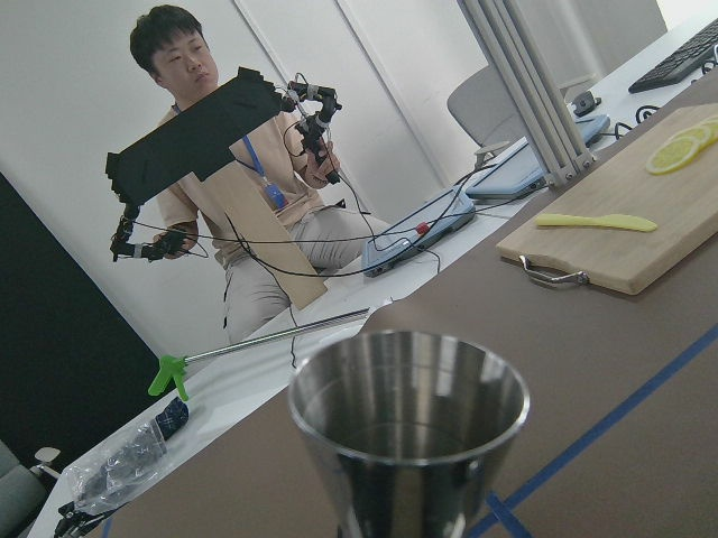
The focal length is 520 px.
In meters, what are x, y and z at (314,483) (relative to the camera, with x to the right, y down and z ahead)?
(-0.043, 0.202, 0.496)

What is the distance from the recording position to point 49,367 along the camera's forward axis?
2.267 metres

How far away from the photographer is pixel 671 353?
382mm

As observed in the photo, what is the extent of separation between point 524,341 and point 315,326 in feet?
1.946

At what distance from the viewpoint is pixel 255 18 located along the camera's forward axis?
2401 millimetres

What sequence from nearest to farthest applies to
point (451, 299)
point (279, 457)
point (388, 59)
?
1. point (279, 457)
2. point (451, 299)
3. point (388, 59)

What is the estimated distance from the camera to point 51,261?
2.229 m

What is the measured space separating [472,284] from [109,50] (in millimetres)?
2242

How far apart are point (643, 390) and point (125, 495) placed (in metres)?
0.835

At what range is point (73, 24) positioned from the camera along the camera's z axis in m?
2.205

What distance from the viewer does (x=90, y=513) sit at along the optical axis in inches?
33.43

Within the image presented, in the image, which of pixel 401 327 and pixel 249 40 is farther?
pixel 249 40

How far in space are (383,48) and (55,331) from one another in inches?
79.31

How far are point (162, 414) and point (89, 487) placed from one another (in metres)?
0.207

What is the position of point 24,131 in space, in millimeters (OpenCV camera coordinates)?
(-1424, -596, 2205)

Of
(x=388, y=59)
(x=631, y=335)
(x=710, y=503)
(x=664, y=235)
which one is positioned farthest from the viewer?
(x=388, y=59)

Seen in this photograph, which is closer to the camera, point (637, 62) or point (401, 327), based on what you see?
point (401, 327)

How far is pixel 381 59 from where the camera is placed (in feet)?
8.546

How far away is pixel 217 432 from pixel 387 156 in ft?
6.524

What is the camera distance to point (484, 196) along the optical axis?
1209 mm

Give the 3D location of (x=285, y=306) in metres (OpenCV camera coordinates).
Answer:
(-0.210, 0.099, 1.482)

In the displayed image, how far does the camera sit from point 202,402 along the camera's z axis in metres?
1.169

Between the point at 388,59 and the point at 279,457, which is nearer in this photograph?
the point at 279,457
